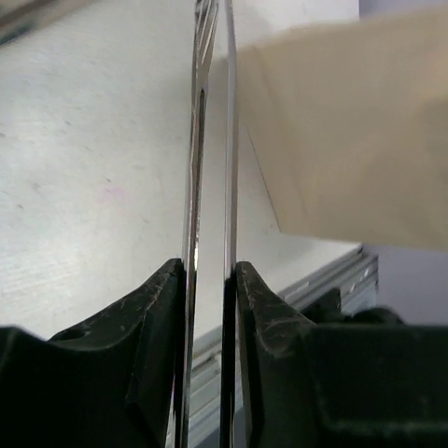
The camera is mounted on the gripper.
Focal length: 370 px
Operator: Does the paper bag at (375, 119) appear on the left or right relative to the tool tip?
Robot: right
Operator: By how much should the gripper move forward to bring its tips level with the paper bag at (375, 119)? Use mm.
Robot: approximately 186 mm
